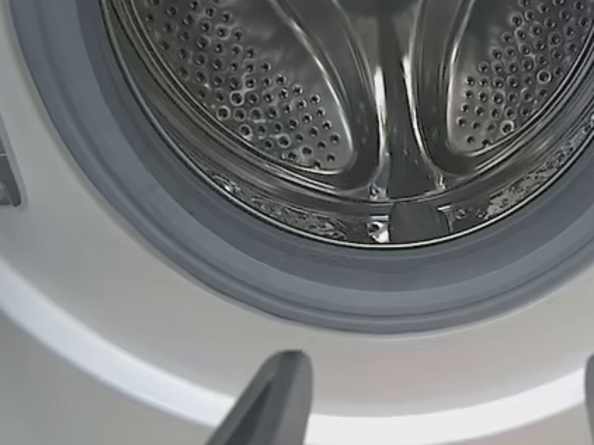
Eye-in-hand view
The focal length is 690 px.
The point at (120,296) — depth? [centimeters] Maybe 40.0 centimeters.
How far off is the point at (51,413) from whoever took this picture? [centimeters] Close to 41.5 centimeters.
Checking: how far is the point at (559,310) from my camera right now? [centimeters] The depth is 38.2 centimeters.
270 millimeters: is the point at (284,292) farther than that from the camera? yes
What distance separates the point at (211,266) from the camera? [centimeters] It's 38.7 centimeters away.
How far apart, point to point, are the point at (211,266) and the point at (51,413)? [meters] That's roughly 0.124 meters.
